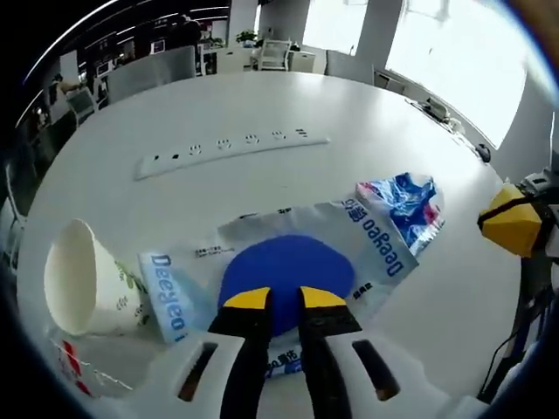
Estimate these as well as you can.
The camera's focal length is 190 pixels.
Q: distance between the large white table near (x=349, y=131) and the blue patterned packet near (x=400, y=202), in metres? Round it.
0.19
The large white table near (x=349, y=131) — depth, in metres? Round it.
0.32
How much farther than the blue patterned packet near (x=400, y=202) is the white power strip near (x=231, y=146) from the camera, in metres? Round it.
0.05
